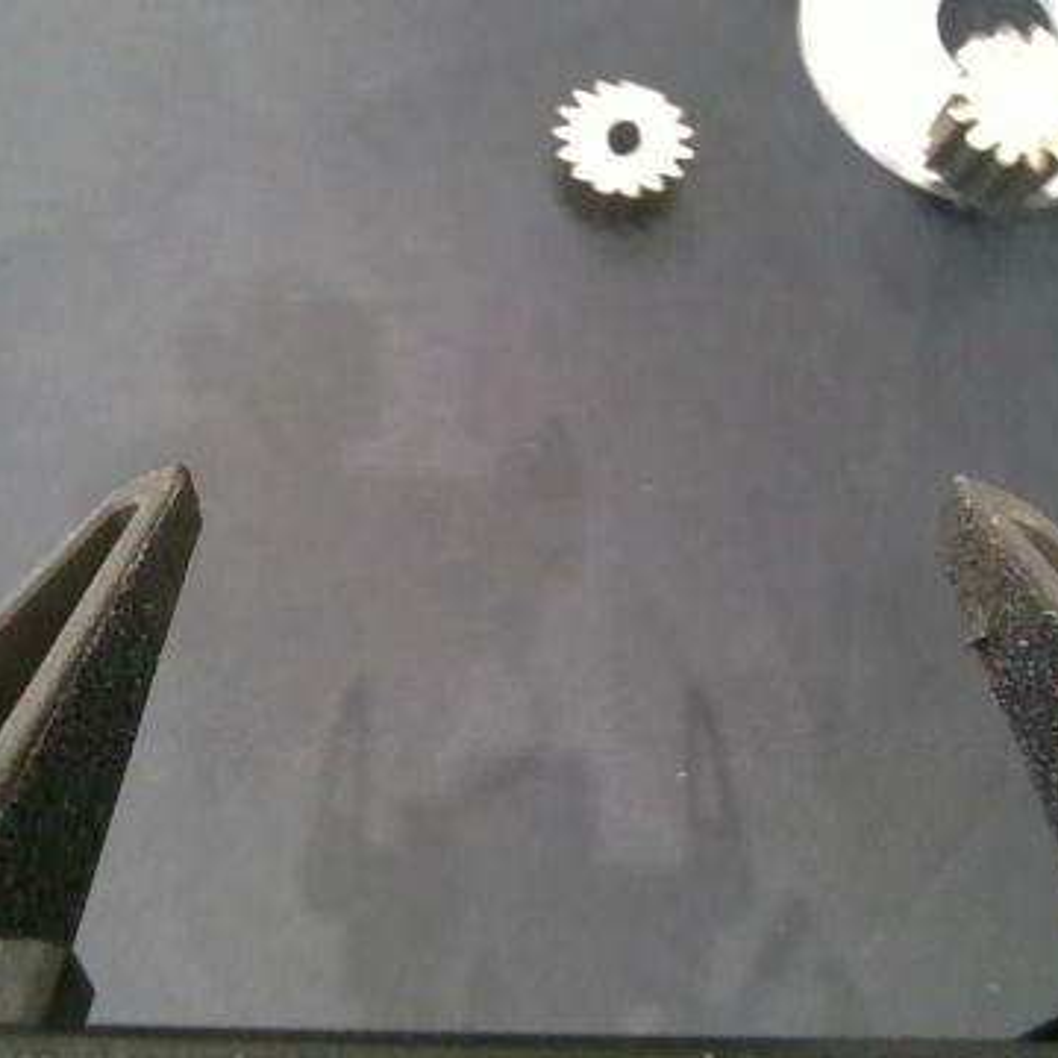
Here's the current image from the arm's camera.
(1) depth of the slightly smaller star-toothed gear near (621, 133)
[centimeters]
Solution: 31.2
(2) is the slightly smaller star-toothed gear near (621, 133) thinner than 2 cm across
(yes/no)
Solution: no
